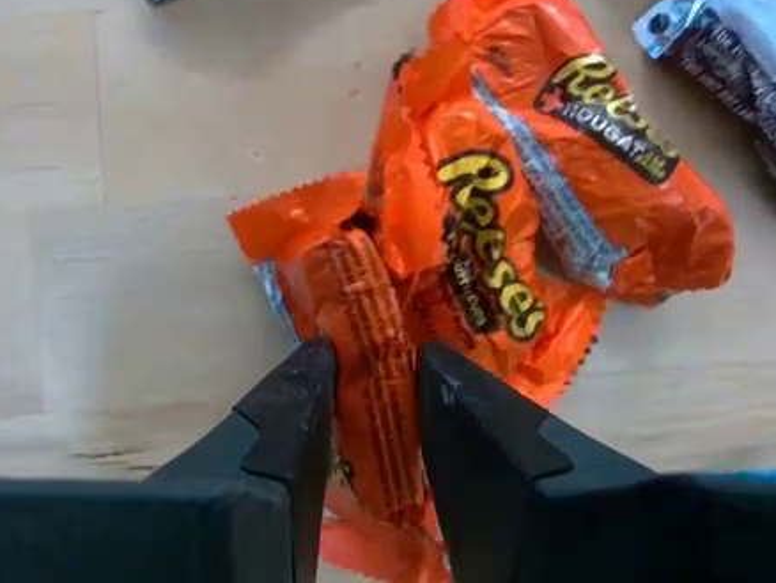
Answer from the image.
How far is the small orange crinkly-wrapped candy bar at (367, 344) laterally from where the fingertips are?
left by 0.3 cm
